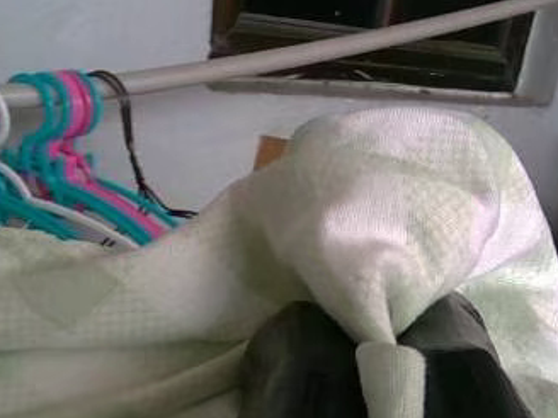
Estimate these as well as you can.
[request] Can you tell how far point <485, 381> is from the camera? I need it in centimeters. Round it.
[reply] 6 cm
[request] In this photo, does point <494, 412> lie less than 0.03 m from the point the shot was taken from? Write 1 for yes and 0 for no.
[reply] 0
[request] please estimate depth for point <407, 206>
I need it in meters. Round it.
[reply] 0.08 m
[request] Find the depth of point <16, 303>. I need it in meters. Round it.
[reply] 0.10 m
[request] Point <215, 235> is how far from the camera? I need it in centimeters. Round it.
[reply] 10 cm
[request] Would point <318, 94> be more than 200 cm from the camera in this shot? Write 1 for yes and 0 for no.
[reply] 0
